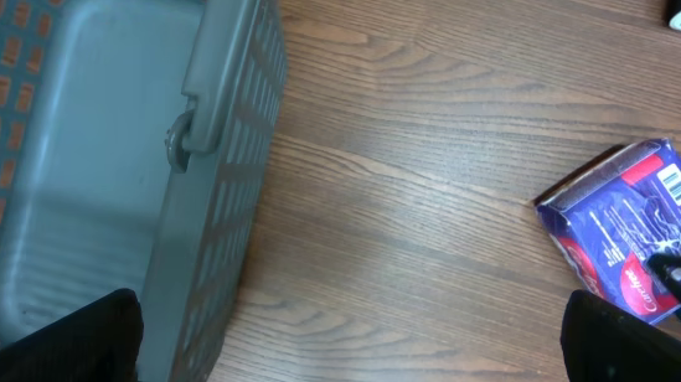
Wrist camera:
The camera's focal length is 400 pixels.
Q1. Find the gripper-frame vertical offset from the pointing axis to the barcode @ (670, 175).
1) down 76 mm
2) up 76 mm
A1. 1

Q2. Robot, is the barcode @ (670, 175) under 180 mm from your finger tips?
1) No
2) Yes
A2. 1

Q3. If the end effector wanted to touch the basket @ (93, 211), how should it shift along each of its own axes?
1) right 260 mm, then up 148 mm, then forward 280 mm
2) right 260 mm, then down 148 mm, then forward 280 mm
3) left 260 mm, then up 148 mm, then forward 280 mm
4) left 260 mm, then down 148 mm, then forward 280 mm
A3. 4

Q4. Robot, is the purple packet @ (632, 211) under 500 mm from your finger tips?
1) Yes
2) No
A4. 1

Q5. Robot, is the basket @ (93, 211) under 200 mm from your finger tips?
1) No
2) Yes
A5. 1

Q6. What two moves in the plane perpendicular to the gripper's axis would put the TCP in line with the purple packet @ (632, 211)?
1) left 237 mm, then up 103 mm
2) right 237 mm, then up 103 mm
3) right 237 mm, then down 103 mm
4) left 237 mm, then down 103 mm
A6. 3

